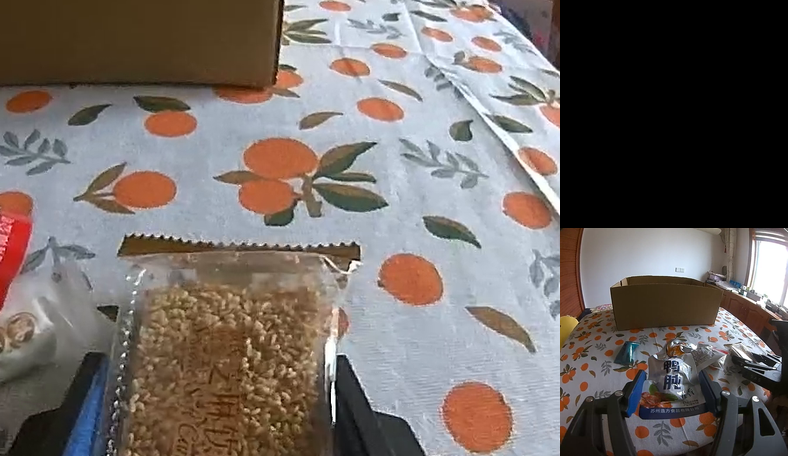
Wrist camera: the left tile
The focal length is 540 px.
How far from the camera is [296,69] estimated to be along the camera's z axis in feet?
0.832

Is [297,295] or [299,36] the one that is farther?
[299,36]

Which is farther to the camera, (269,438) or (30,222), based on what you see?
(30,222)

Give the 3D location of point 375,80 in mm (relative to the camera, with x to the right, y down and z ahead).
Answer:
(47, -72, 252)

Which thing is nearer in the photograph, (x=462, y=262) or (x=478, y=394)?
(x=478, y=394)

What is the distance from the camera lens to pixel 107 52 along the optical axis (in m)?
0.215

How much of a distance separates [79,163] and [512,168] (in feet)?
0.565

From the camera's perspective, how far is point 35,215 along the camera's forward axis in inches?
6.43

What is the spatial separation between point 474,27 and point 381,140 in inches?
7.17

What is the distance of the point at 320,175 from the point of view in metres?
0.192

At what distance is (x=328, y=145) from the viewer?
20.5cm

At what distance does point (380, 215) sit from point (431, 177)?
3.4 centimetres

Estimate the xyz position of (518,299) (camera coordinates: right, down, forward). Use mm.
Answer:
(75, 22, 156)

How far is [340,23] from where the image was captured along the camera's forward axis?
1.001 ft

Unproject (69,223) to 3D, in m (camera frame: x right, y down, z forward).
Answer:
(-0.067, -0.002, 0.163)

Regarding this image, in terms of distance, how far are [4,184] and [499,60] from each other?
0.275 meters

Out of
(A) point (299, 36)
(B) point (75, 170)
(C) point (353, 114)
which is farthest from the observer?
(A) point (299, 36)

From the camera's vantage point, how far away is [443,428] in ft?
0.401

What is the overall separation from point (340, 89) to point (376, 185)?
0.232ft

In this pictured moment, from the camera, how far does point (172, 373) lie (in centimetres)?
10.5

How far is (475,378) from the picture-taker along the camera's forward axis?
0.439ft

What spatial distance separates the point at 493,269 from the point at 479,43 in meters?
0.200

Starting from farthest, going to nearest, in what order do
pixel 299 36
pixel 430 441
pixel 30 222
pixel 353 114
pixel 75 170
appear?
1. pixel 299 36
2. pixel 353 114
3. pixel 75 170
4. pixel 30 222
5. pixel 430 441
